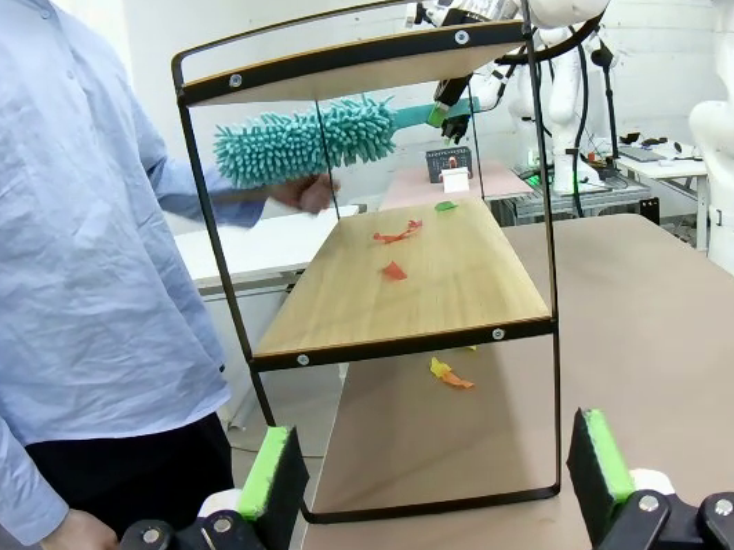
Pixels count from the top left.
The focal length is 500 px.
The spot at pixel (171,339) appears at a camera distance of 0.52 meters.
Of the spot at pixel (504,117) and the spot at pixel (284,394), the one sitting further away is the spot at pixel (504,117).
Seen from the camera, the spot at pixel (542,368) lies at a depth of 0.53 meters.
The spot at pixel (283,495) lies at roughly 0.12 meters from the camera.
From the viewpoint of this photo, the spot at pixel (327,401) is 2.00 meters away.
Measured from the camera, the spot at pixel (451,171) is 2.06 meters away.
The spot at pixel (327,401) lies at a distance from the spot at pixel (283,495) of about 1.95 meters.
